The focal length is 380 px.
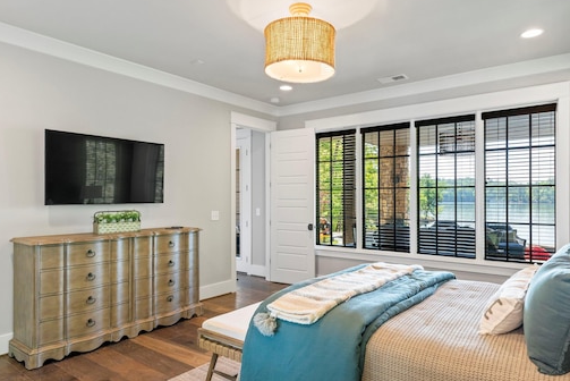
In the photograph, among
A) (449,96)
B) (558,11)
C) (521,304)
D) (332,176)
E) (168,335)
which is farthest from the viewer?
(332,176)

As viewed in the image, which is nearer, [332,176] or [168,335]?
[168,335]

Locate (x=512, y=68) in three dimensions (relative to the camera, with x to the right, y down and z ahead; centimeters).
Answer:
(237, -127, 389)

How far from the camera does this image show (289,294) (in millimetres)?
2279

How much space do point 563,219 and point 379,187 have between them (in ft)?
6.54

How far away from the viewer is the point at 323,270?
536 cm

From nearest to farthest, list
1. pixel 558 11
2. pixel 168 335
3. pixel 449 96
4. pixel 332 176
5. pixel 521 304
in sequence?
pixel 521 304
pixel 558 11
pixel 168 335
pixel 449 96
pixel 332 176

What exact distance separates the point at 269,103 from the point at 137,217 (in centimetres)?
268

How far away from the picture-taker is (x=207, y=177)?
16.1 ft

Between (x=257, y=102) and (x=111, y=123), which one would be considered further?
(x=257, y=102)

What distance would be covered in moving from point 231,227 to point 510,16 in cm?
383

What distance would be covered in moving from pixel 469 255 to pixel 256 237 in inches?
129

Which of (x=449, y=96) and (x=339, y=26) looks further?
(x=449, y=96)

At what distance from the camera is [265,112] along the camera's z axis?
5.71 meters

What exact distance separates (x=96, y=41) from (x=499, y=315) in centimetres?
370

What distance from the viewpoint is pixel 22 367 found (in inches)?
117

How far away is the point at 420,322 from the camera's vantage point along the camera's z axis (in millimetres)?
1941

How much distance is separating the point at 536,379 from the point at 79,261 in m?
3.21

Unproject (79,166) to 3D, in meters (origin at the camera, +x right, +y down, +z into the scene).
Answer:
(-1.87, -0.22, 3.55)

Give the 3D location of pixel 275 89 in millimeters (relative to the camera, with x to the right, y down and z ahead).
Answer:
(-111, -1290, 4860)

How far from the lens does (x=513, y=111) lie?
3.95 m

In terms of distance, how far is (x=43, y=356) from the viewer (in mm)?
2998

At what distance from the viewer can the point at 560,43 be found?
3330mm
